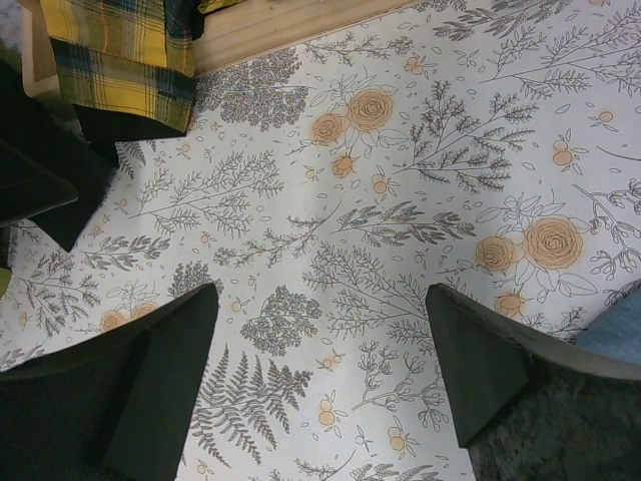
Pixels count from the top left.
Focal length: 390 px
### So how far away from us is the surface at (48, 215) in this picture, in m? Leave out the unit.
0.420

### Judging by depth only, is the surface at (115, 177) nearer to the viewer than the surface at (553, 390)? (yes/no)
no

### Which is closest to the camera between the surface at (547, 75) and the surface at (217, 242)?
surface at (547, 75)

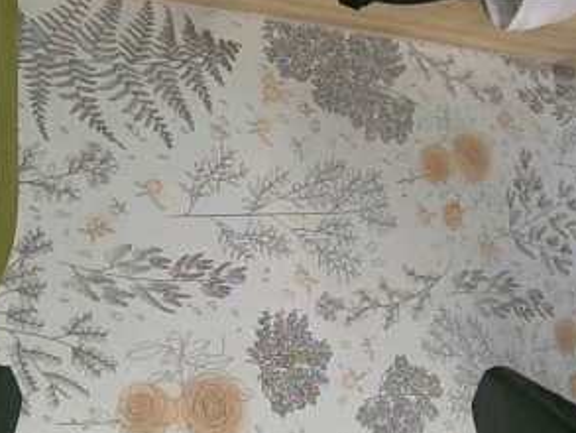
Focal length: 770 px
### So how far away from us is the surface at (154, 63) in this picture, in m? Leave out the unit.
0.449

### Judging by depth only, is the surface at (459, 315) nearer to the viewer than the surface at (270, 374)? (yes/no)
no

### Which is closest to the camera between the surface at (205, 331) and the surface at (358, 126)?
surface at (205, 331)

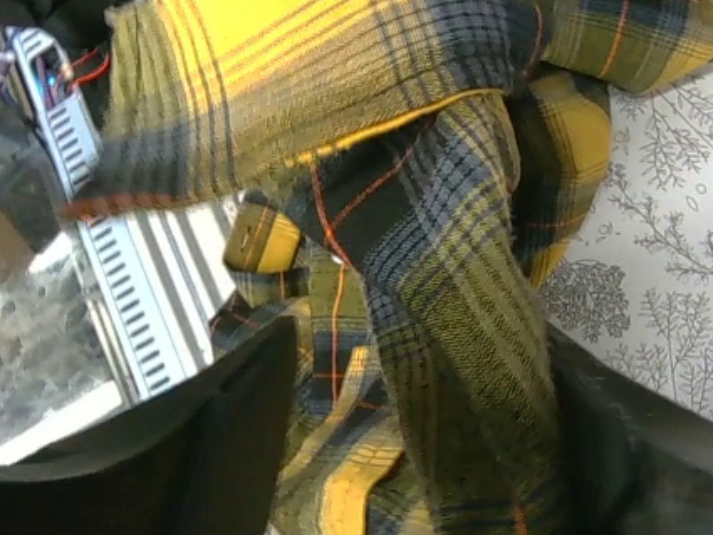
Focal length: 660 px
### So how far away from us is the surface at (9, 329) in this picture, in m? Leave out the unit.
0.553

### Judging by depth only, is the surface at (31, 103) nearer to the viewer than the surface at (561, 257)? (yes/no)
no

### Which is closest to the camera between the surface at (61, 67) and the surface at (661, 192)?
surface at (661, 192)

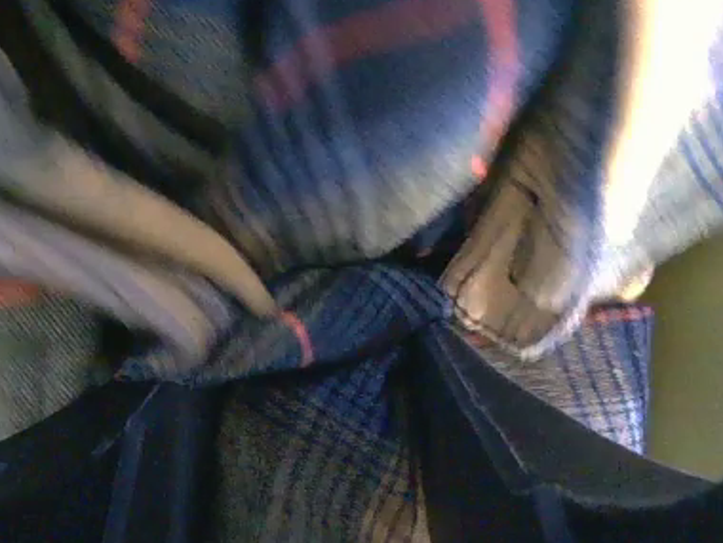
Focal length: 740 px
### So how far away from us is the surface at (343, 52) in this picture, in m? Leave out the unit.
0.093

### Judging by depth only, is the surface at (320, 166) nearer to the viewer than the surface at (615, 538)? (yes/no)
no

### Which is closest to the camera between the surface at (518, 450) and the surface at (254, 322)?
surface at (518, 450)

